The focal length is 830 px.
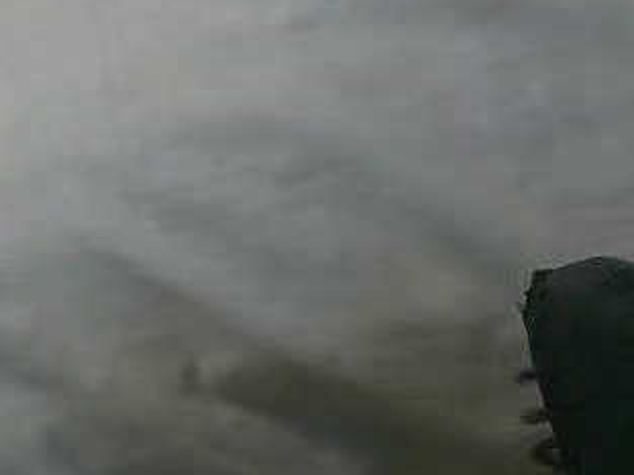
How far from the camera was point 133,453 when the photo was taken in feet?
0.600

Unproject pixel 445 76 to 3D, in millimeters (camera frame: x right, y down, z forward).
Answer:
(25, -32, 174)

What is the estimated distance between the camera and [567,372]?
9.8cm

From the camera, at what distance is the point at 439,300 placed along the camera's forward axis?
17.2 centimetres

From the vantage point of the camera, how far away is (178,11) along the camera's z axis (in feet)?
0.622

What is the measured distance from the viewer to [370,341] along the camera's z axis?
174 mm

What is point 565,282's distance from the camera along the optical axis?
0.337ft

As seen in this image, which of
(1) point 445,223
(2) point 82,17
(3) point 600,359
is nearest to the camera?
(3) point 600,359

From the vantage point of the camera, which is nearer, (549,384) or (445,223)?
(549,384)

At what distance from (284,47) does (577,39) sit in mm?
58

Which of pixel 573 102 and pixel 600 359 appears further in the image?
pixel 573 102

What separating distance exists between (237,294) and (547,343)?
3.16 inches

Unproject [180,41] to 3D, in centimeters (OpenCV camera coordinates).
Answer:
(-3.1, -4.3, 18.4)

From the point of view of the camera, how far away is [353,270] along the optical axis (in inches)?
6.71

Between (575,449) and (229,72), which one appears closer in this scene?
(575,449)

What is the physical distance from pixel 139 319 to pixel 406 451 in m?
0.066

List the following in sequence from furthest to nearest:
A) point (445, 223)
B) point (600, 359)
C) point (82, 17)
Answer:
point (82, 17), point (445, 223), point (600, 359)

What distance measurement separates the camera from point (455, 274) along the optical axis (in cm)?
17.1

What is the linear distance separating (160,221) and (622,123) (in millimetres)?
93

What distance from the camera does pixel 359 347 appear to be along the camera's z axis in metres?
0.174

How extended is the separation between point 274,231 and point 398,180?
0.027 meters

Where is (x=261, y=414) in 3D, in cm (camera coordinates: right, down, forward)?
(-1.2, 3.8, 18.1)
